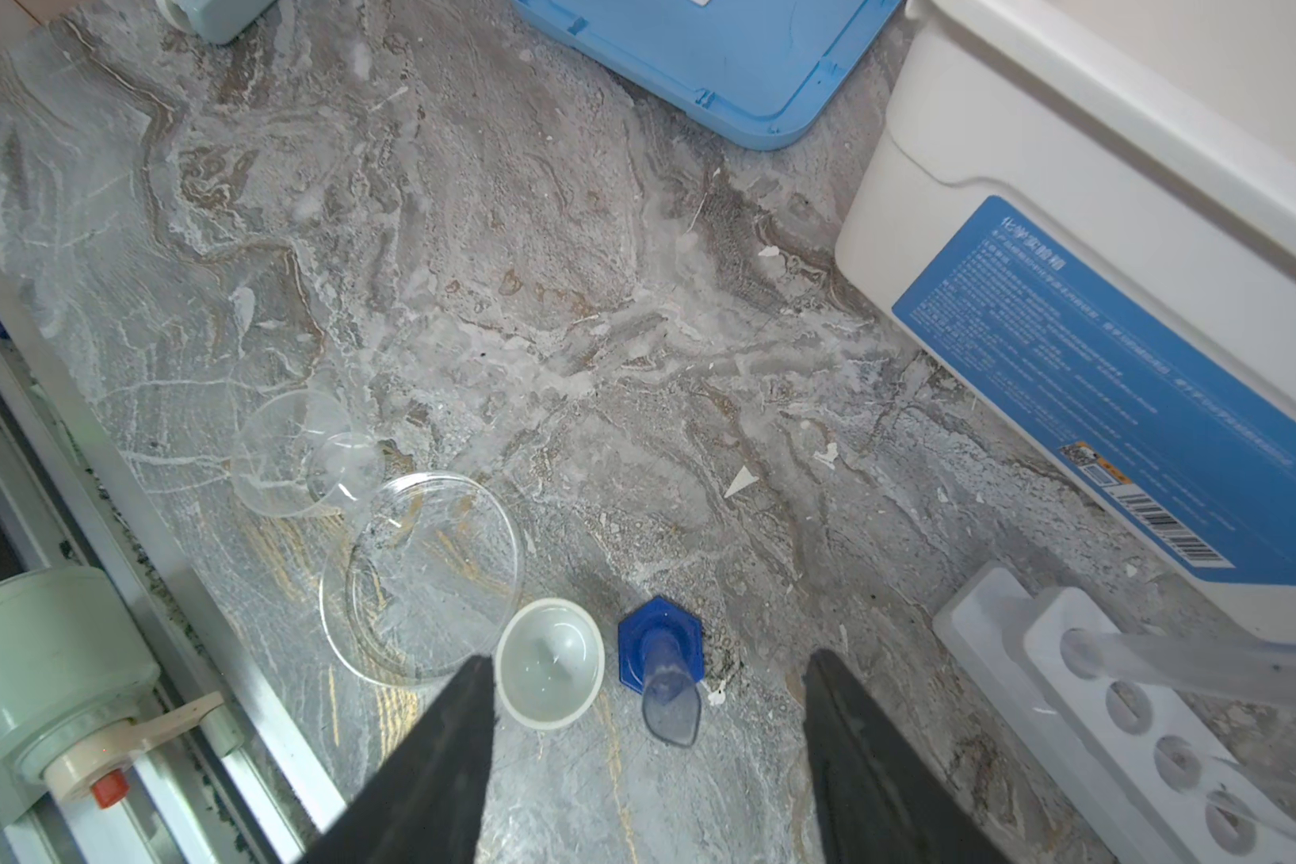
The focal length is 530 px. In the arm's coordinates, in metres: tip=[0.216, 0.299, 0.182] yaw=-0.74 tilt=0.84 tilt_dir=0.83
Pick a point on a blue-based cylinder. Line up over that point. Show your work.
Blue-based cylinder: at (662, 654)
Going straight down, the gripper lands at: (646, 632)
Gap right in the image ≈ 0.007 m
Gap up in the image ≈ -0.007 m
Image right, in the arm's axes = (cos(yaw), sin(yaw)) = (cos(-0.74), sin(-0.74)) = (0.738, -0.674)
Image up, in the arm's axes = (-sin(yaw), cos(yaw)) = (0.674, 0.738)
Move = gap right * image right + gap up * image up = 0.007 * (0.738, -0.674) + (-0.007) * (0.674, 0.738) = (0.000, -0.010) m
Goal = tip + move = (0.216, 0.299) + (0.000, -0.010) = (0.216, 0.289) m
Distance to move = sqrt(0.000^2 + (-0.010)^2) = 0.010 m
Lined up before the move (within 0.02 m)? 0.010 < 0.02, so yes
